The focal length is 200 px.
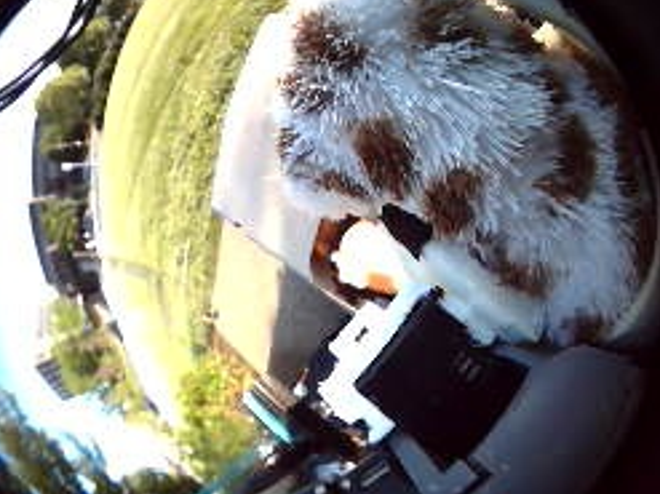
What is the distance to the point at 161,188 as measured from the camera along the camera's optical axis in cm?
183.6

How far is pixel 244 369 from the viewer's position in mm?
1738

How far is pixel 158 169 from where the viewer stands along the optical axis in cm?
180.7

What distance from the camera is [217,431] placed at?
1162 millimetres

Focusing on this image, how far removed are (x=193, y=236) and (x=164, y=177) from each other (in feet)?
3.082

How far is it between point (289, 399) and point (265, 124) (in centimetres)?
58.4

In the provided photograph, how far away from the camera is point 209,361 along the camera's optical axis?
172.3cm

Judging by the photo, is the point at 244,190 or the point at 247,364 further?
the point at 247,364

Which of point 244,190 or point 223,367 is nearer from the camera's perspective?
point 244,190

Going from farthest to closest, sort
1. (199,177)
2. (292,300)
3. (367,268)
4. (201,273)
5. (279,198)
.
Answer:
(201,273) > (199,177) > (292,300) > (279,198) > (367,268)

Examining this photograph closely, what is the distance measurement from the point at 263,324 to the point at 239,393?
0.889 metres

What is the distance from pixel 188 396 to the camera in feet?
4.303

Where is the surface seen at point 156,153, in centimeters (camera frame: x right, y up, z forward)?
(-207.0, 120.6, 179.5)

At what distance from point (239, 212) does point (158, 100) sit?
9.149 feet

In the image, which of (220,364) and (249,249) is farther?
(220,364)

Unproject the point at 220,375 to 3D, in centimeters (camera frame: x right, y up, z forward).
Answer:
(-107.3, -131.7, 163.8)

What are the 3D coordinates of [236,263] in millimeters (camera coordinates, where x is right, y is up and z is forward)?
(-696, -118, 1415)

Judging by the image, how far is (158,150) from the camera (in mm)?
1748

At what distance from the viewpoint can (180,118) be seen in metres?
1.433

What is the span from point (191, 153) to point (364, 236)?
1891 mm

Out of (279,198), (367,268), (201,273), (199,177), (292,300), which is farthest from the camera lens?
(201,273)

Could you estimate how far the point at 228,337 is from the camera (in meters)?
1.740

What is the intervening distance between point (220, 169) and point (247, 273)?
1.016 metres
